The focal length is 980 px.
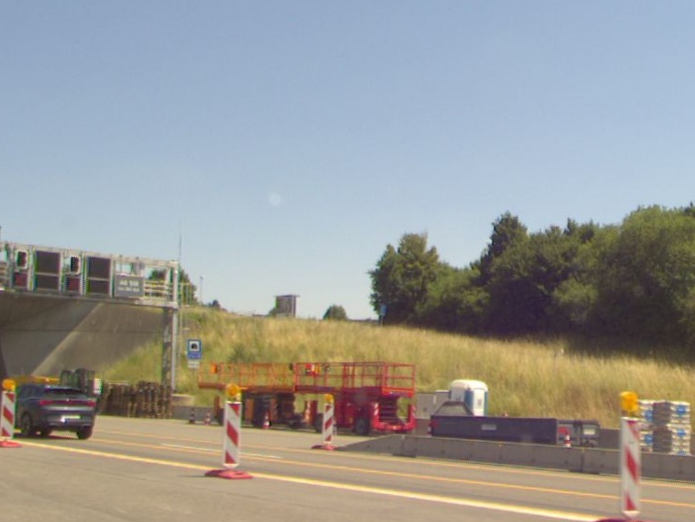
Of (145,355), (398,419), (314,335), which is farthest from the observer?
(145,355)

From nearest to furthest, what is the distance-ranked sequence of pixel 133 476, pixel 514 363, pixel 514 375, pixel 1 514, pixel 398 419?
pixel 1 514
pixel 133 476
pixel 398 419
pixel 514 375
pixel 514 363

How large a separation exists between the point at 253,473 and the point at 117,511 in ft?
20.0

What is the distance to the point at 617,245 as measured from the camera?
63.4 m

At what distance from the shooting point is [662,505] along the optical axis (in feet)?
46.9

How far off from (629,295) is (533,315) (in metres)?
15.3

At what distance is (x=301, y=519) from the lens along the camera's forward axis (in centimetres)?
1165

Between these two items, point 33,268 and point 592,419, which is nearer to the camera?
point 592,419

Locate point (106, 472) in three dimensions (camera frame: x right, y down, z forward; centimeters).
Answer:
(-418, 360, 1788)

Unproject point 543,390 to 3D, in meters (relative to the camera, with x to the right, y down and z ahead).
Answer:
(8.66, 5.46, 42.23)

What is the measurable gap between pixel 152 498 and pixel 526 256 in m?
64.9

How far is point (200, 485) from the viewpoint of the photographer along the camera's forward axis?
1556 cm

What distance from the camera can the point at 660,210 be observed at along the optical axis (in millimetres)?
63982

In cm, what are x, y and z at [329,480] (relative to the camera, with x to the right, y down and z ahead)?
(-31, 367, 1705)

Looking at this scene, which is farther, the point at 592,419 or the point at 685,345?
the point at 685,345

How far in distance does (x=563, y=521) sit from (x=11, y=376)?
7236cm

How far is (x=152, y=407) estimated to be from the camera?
5734cm

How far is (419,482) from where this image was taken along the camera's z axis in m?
17.3

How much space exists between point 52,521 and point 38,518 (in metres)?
0.32

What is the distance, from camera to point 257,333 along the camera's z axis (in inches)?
2726

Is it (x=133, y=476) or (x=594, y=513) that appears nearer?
(x=594, y=513)

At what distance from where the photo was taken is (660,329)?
197 ft

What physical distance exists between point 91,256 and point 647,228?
112 ft
